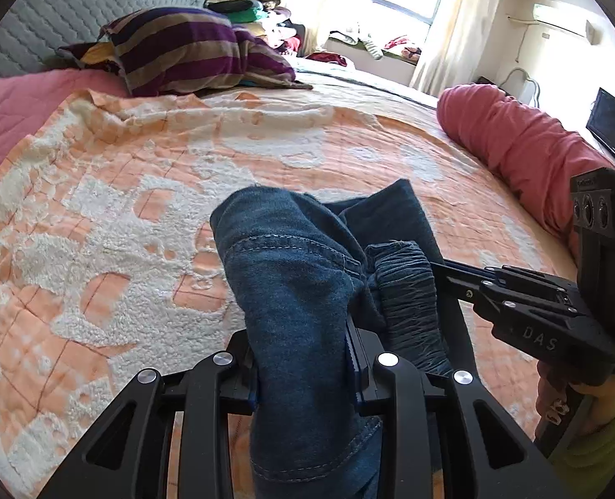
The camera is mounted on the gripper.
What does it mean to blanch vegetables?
Boil briefly, then cool in ice water
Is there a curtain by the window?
Yes, a pale one
Estimate the distance between the camera and the point seen at <407, 299>.
around 0.133 m
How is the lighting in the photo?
The scene is brightly lit, with daylight coming from a window at the back.
Could you estimate how much farther the point seen at <191, 50> is from the camera than the point at <313, 326>?
around 0.297 m
Where along the depth axis is the blanket seen at <100, 224>, counting from the camera?
around 0.215 m
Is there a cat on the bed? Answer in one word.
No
